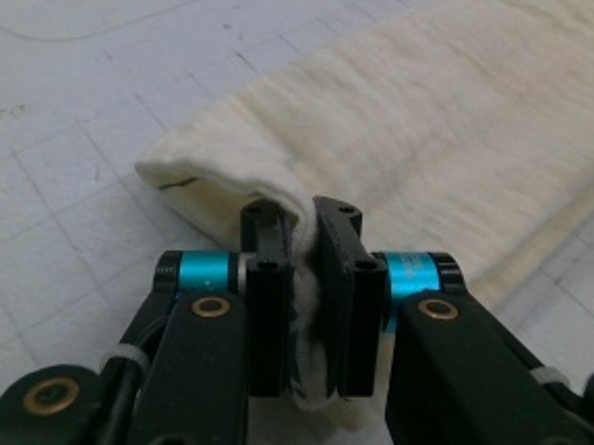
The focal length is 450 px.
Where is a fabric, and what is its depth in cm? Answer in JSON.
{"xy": [470, 121], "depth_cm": 14.7}
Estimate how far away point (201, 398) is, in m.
0.050
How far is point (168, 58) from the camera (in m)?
0.154
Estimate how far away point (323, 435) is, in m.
0.095
